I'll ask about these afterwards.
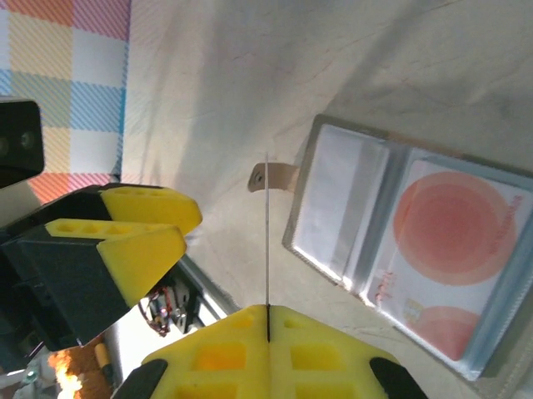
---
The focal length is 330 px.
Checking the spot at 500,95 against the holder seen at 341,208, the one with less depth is the spot at 500,95.
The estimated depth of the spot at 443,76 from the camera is 6.5 inches.
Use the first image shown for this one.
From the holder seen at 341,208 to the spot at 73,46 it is 23.4 inches.
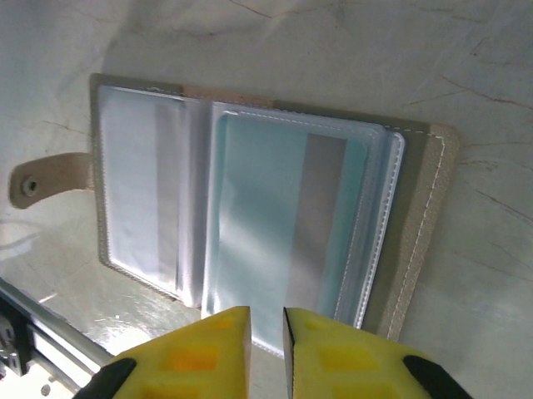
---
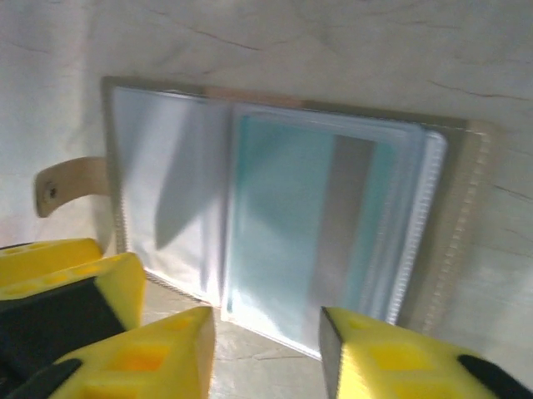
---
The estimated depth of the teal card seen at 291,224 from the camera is 5.0 inches.
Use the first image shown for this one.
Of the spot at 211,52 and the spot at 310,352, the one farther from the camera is the spot at 211,52.
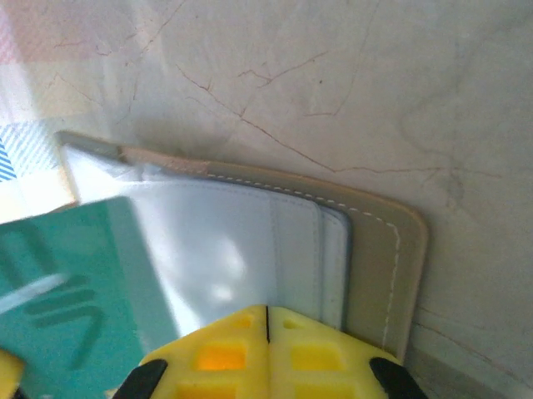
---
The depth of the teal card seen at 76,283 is 4.1 inches.
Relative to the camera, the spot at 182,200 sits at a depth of 3.9 inches.
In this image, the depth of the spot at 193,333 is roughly 2.9 inches.
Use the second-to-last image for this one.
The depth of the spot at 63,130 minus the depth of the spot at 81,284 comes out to 2.4 inches.
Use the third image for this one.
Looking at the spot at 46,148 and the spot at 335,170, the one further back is the spot at 46,148.
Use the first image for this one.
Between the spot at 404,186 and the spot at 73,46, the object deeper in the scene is the spot at 73,46.
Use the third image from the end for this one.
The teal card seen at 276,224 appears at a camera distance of 4.6 inches.
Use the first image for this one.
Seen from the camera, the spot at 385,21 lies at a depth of 7.4 inches.
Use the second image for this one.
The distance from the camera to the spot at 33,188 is 6.1 inches.
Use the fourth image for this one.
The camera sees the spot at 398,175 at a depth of 2.4 inches.
